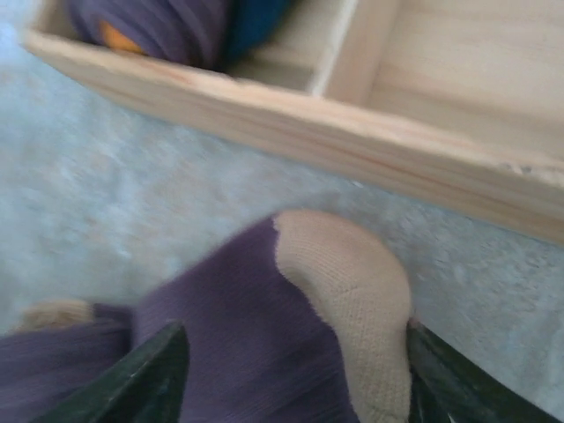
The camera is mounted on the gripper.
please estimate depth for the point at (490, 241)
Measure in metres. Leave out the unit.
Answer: 0.112
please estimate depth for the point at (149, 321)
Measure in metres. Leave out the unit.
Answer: 0.124
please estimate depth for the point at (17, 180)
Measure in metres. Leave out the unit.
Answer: 0.182
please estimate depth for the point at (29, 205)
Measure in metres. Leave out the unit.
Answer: 0.176
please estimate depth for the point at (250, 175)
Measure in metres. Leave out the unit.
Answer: 0.142
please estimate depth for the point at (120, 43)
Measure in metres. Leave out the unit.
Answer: 0.107
